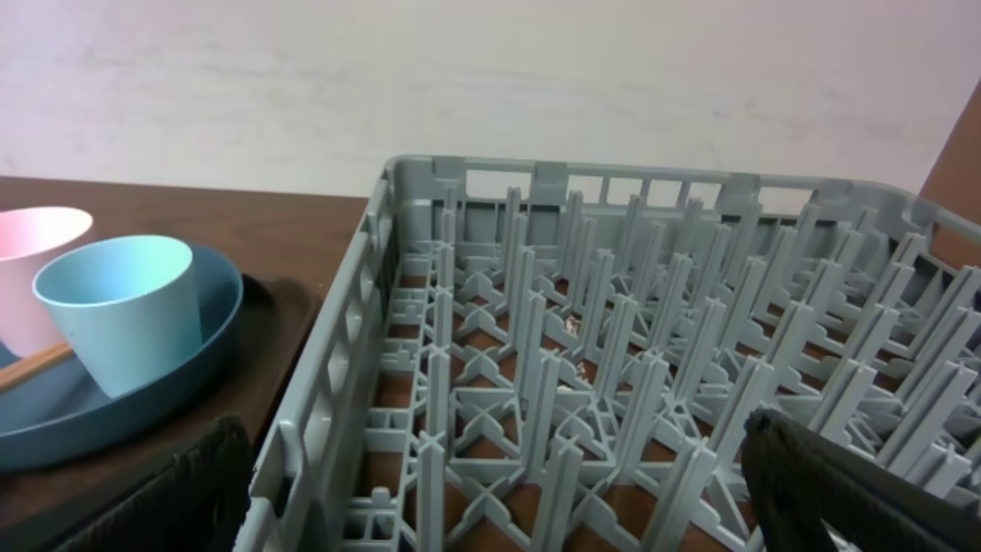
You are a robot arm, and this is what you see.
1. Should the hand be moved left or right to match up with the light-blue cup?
Left.
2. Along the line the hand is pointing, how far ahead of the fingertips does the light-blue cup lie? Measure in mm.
Approx. 163 mm.
